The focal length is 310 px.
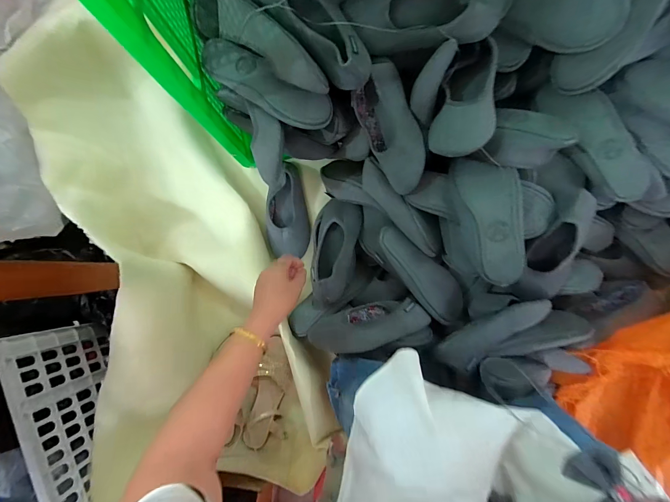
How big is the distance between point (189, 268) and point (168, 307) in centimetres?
10.9

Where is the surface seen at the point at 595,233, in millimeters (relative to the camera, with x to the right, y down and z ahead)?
(552, -36, 666)

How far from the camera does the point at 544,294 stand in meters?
0.62

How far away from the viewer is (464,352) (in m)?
0.58

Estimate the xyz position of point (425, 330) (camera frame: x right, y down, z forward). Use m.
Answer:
(0.185, 0.163, 0.641)

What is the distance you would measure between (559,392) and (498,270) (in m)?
0.37

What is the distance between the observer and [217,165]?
2.516 ft

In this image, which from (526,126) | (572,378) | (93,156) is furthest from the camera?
(93,156)

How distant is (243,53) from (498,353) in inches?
27.17

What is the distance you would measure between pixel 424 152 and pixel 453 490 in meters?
0.45

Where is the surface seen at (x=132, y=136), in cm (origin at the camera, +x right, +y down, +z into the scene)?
(-53.0, -30.1, 82.3)

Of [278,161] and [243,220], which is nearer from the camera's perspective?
[278,161]

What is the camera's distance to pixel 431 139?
1.670 ft

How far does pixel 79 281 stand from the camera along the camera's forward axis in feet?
1.57

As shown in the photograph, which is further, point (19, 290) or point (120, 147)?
point (120, 147)

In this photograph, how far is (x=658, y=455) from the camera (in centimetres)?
59.3

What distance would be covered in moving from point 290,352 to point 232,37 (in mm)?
592

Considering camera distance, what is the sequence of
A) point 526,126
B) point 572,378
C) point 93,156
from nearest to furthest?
point 526,126
point 572,378
point 93,156

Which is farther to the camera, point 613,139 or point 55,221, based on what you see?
point 55,221

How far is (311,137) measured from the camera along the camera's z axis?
630 millimetres

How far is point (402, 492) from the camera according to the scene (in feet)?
1.00

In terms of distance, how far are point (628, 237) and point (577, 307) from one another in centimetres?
17.9

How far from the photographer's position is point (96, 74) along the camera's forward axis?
0.79 metres
